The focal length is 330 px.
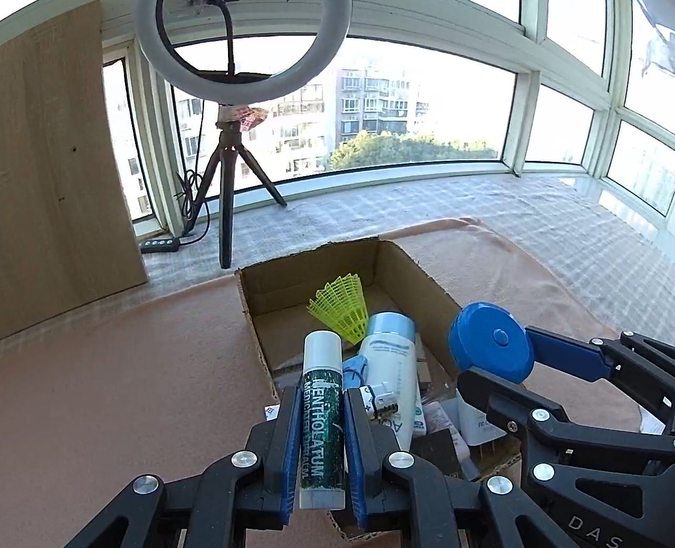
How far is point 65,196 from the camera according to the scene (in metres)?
0.293

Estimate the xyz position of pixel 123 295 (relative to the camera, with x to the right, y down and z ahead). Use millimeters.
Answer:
(-288, 22, 369)

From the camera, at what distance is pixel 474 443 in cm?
20.4

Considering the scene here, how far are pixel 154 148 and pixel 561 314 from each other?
23.92 inches

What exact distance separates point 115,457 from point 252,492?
9.54 inches

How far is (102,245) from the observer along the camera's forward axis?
1.116 ft

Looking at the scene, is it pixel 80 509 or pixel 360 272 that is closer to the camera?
pixel 80 509

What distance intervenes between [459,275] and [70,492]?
50.5 cm

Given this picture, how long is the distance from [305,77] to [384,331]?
288mm

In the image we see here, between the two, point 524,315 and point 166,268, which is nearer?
point 524,315

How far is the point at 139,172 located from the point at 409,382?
50.3 cm

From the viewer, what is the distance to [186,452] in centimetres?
21.5

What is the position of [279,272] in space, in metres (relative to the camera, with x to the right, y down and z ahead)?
(-0.058, -0.002, 0.326)

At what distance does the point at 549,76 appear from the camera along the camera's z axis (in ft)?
2.201

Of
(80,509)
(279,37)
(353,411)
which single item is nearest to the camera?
(353,411)

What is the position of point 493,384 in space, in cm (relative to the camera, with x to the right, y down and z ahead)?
(6.6, 4.5, 11.9)

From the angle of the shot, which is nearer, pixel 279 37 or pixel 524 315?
pixel 524 315

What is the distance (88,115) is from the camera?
0.271 meters

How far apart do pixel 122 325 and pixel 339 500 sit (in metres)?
0.351

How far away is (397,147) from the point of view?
68.3 cm

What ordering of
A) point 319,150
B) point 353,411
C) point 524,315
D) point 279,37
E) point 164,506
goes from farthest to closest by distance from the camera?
point 319,150, point 279,37, point 524,315, point 353,411, point 164,506

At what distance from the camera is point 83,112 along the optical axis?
0.266m

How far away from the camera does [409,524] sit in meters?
0.053
